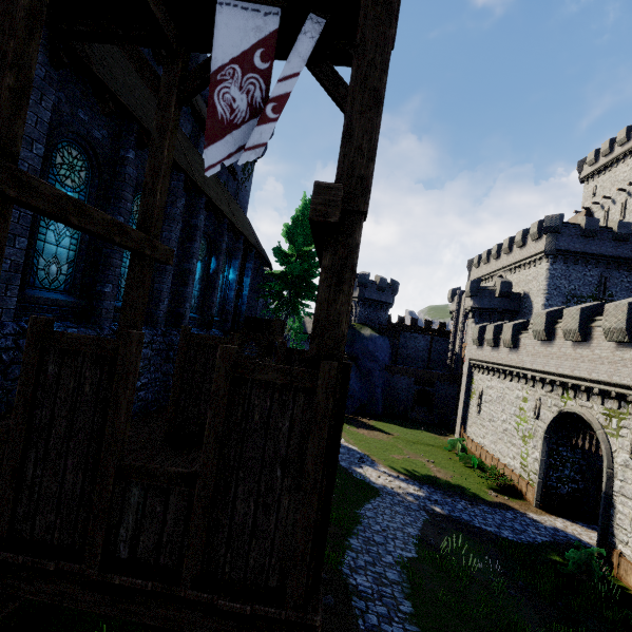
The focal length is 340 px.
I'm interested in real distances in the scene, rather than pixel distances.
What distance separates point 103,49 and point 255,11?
261 inches

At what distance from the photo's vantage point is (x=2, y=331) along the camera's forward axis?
6785 millimetres

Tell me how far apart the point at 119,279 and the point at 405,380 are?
3671cm

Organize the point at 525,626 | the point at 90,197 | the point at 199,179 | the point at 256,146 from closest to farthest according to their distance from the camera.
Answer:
the point at 256,146, the point at 90,197, the point at 525,626, the point at 199,179

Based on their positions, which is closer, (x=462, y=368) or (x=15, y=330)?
(x=15, y=330)

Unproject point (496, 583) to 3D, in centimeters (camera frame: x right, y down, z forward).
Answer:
(632, 939, 1171)

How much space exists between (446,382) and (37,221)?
41.9m

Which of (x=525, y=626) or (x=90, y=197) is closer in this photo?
(x=90, y=197)

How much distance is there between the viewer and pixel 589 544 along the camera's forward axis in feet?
56.4

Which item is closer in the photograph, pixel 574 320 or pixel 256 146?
pixel 256 146

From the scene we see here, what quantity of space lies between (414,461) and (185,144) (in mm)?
25484

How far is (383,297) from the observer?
4695cm

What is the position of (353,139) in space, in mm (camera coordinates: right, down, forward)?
(361, -1661, 3208)

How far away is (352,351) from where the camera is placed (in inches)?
1669

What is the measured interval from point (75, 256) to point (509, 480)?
28.4 metres

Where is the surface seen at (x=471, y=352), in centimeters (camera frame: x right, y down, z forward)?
(1536, 368, 3334)

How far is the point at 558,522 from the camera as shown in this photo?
1917 cm

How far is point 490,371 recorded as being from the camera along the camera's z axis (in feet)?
97.9

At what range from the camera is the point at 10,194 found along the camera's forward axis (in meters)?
3.60

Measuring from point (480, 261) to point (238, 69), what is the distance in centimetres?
5140

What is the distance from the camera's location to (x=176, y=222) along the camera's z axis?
500 inches

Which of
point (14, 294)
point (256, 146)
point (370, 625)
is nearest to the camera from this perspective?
point (256, 146)

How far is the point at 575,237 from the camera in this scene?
110ft
